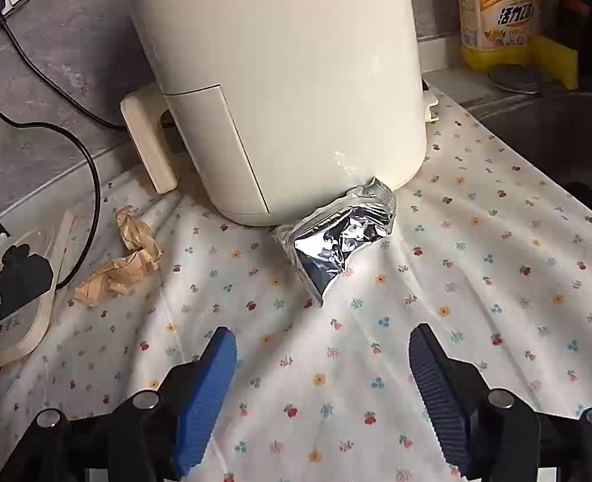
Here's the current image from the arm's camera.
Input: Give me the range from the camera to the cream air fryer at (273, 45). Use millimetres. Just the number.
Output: 188
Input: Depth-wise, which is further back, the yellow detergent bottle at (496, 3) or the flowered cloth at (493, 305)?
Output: yellow detergent bottle
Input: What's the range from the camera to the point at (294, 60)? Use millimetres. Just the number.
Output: 197
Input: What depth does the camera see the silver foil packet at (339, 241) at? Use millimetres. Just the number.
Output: 232
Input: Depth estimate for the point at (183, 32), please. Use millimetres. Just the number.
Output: 181
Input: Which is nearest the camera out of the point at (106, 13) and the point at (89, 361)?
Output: point at (89, 361)
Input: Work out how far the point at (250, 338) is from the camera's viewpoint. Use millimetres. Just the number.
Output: 235
